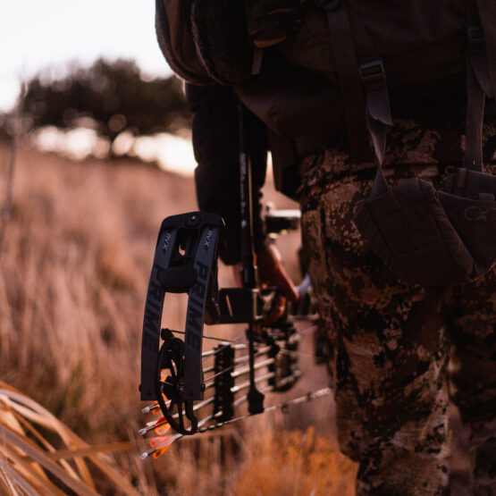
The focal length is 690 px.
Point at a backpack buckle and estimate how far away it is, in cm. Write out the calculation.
Location: (373, 72)
Edge pixels: (370, 60), (376, 87)
Size in pixels = sqrt((376 - 370)**2 + (87 - 60)**2) = 28 px
Actual size ~ 4.9 cm
Depth = focal length * actual size / size in pixels = 690 * 4.9 / 28 = 120.8 cm
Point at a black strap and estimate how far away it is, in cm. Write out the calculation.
Location: (348, 80)
Edge pixels: (334, 4), (363, 161)
Size in pixels = sqrt((363 - 334)**2 + (161 - 4)**2) = 160 px
Actual size ~ 29.0 cm
Depth = focal length * actual size / size in pixels = 690 * 29.0 / 160 = 125.1 cm
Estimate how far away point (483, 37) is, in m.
1.206
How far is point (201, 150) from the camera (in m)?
1.610
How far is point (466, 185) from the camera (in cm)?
122.1
